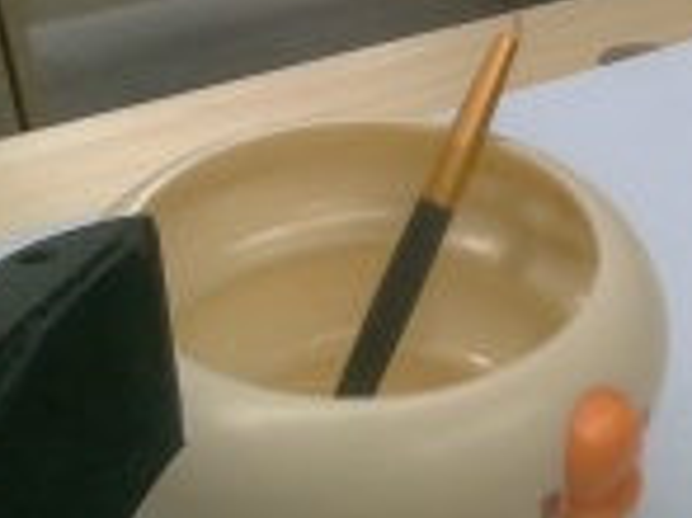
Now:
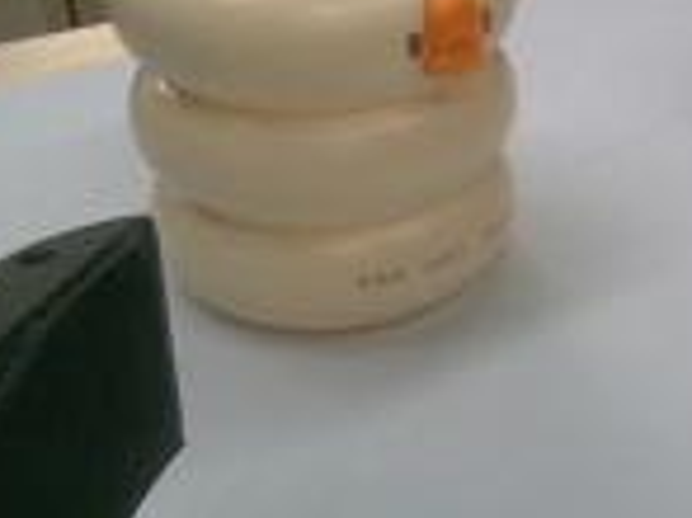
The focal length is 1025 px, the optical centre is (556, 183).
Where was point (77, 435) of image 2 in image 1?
on the gripper
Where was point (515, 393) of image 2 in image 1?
out of view
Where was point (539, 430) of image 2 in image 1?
out of view
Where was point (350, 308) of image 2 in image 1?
out of view
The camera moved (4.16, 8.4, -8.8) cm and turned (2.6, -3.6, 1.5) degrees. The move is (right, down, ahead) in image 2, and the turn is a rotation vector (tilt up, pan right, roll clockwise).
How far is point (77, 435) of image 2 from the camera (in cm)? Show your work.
In image 1: it moves with the camera, so can't triangulate
Estimated depth ≈ 7.5 cm
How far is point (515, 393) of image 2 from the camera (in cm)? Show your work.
In image 1: out of view, so can't triangulate
Estimated depth ≈ 25.6 cm
